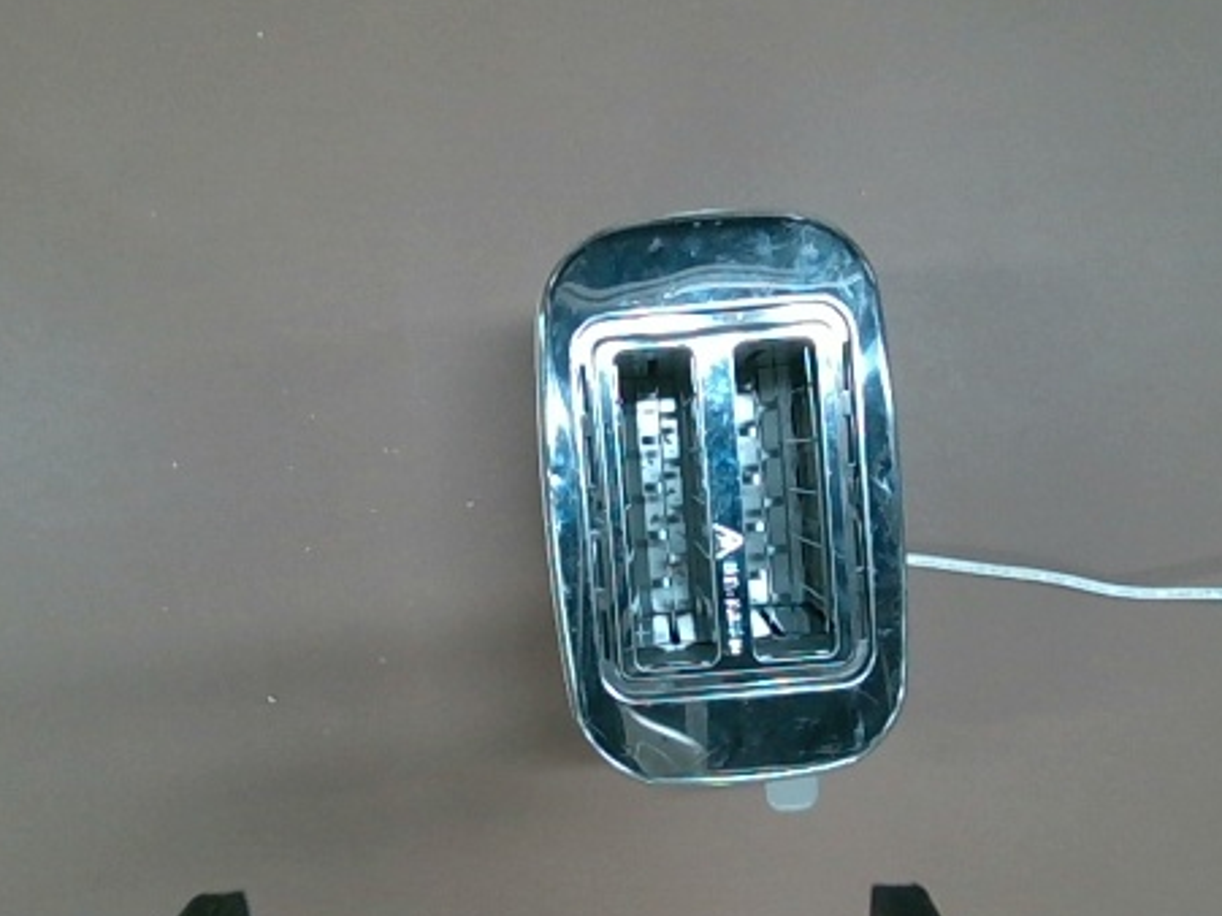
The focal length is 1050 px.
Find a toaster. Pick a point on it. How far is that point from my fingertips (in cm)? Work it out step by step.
Where the fingertips would meet: at (563, 906), depth ≈ 16.4 cm
Toaster: at (713, 521), depth ≈ 45.8 cm
Forward = object depth − fingertip depth = 45.8 − 16.4 = 29.4 cm
Right of the fingertips ≈ 4.6 cm
Down from the fingertips ≈ -6.1 cm
Total distance = √(forward² + right² + down²) = √(29.4² + 4.6² + (-6.1)²) = 30.4 cm
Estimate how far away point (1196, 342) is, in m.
0.627
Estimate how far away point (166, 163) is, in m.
0.625
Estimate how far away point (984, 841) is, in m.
0.646
